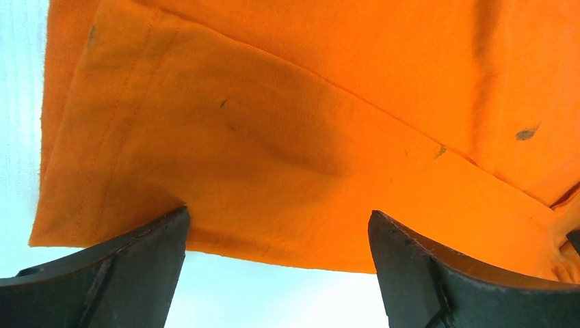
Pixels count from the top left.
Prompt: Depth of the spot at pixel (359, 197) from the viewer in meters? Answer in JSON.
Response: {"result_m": 0.189}

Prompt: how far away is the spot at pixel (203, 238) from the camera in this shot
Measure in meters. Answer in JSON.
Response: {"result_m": 0.158}

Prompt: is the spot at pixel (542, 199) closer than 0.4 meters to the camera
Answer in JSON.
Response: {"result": true}

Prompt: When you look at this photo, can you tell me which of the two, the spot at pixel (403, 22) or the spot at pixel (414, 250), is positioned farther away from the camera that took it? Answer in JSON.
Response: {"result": "spot at pixel (403, 22)"}

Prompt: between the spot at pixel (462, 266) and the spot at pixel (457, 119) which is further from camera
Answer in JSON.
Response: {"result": "spot at pixel (457, 119)"}

